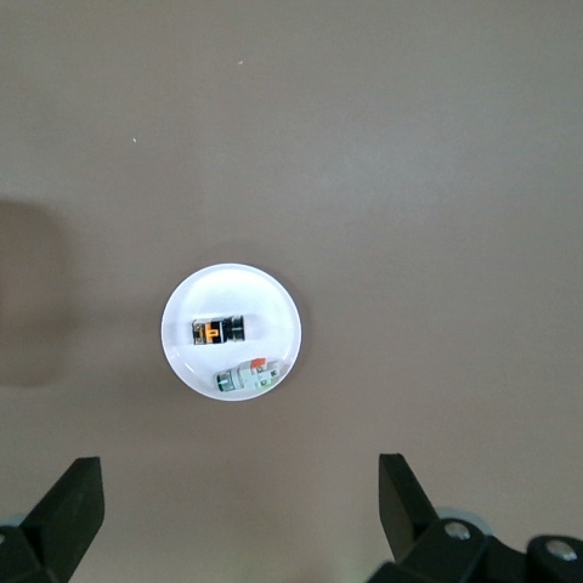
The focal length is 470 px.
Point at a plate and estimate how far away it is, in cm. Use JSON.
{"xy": [224, 290], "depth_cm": 62.5}
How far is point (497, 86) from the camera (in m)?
0.583
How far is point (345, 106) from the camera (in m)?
0.592
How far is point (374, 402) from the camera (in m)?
0.641
